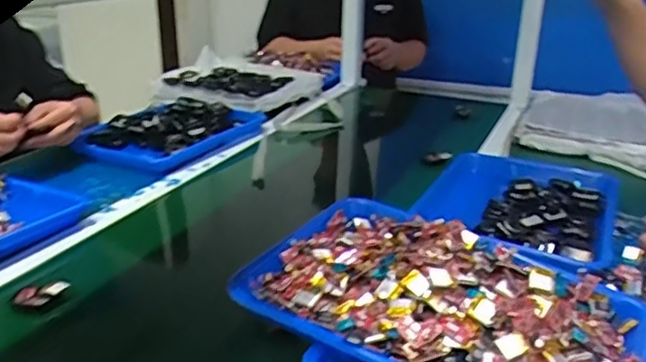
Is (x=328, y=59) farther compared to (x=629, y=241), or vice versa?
(x=328, y=59)

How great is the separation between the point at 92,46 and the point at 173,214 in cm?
71.3

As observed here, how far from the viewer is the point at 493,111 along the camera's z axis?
146.1 cm

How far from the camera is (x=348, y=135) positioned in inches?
64.32

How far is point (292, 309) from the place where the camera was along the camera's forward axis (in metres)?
0.51

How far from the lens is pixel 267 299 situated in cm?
51.5

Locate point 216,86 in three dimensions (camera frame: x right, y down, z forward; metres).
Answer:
(-0.238, -0.210, 1.404)

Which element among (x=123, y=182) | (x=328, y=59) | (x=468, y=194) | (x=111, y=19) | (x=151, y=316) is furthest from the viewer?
(x=151, y=316)

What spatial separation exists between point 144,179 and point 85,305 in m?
1.54

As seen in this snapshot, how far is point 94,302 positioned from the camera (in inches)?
93.61

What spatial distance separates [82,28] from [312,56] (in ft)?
3.40

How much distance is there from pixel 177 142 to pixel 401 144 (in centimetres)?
61.0

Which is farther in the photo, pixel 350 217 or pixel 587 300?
pixel 350 217

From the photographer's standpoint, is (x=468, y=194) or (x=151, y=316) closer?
(x=468, y=194)

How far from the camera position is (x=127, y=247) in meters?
2.45

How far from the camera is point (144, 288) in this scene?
8.102 ft

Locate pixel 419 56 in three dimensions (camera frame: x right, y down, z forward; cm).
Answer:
(30.8, -40.1, 202.5)

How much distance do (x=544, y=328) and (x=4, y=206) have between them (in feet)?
2.48

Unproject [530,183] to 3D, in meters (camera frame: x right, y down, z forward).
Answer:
(0.315, 0.003, 0.961)

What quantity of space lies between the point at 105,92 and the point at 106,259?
642 millimetres

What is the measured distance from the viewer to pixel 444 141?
53.19 inches

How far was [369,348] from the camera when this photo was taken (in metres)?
0.48

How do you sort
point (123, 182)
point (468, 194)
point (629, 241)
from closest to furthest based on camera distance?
point (629, 241), point (123, 182), point (468, 194)
